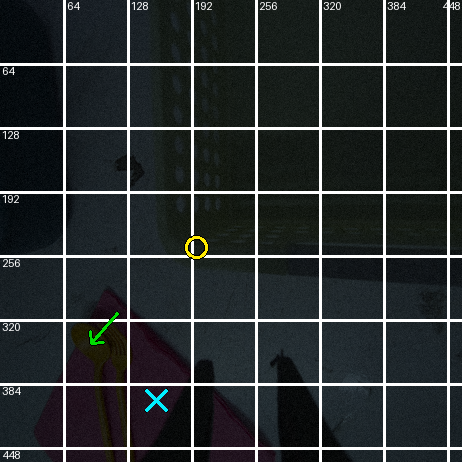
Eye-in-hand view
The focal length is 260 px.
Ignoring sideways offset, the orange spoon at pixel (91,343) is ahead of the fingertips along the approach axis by 10.9 centimetres.
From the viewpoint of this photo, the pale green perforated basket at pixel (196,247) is 12.6 centimetres away.
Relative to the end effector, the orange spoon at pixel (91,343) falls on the left.
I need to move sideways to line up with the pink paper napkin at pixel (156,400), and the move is 7.5 centimetres left.
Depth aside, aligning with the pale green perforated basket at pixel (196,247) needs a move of 2.0 centimetres left and 2.1 centimetres up.
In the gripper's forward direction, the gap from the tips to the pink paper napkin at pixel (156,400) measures 8.3 centimetres.
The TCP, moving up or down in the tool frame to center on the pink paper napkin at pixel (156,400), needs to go 15.4 centimetres down.
